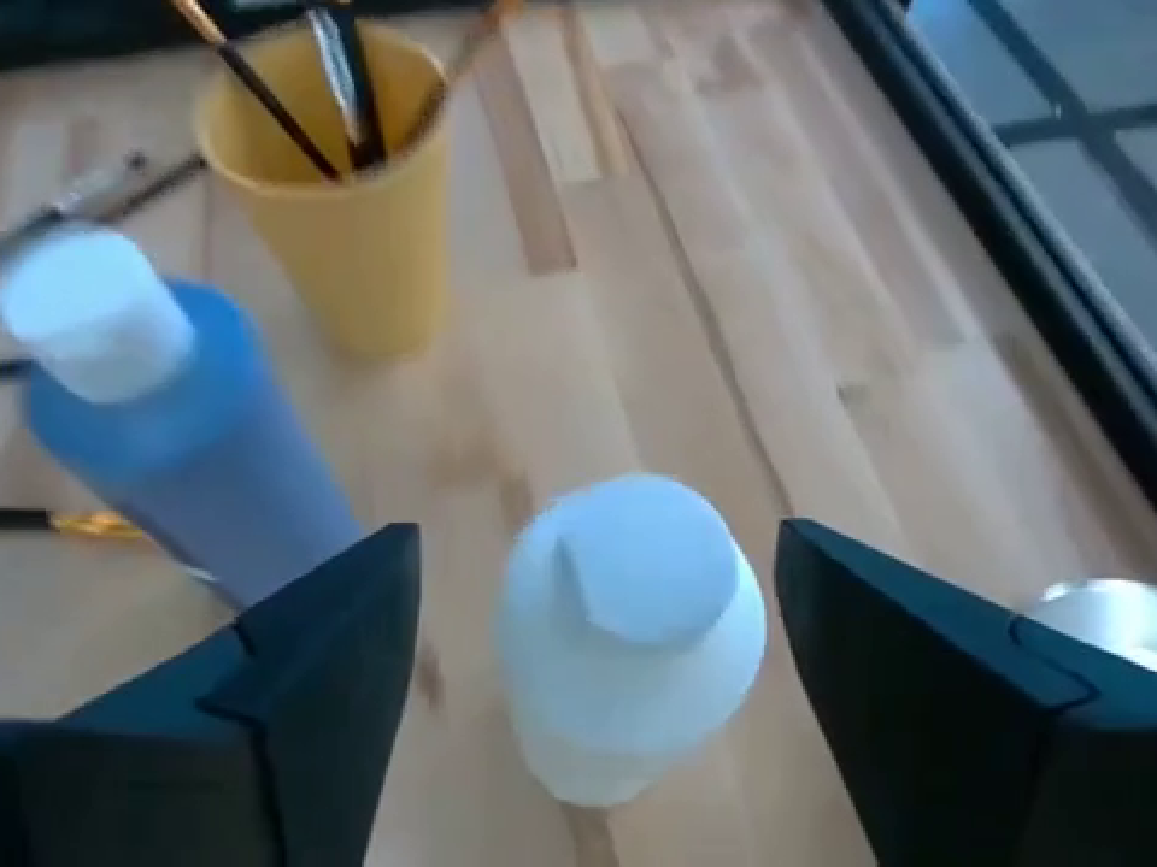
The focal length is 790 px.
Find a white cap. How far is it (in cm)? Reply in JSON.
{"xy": [83, 302], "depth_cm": 14.1}
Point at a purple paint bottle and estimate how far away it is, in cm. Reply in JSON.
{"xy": [165, 420], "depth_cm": 15.8}
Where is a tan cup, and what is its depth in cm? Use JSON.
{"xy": [350, 229], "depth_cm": 25.3}
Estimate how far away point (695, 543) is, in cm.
11.8
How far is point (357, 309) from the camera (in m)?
0.296
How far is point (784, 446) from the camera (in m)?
0.308
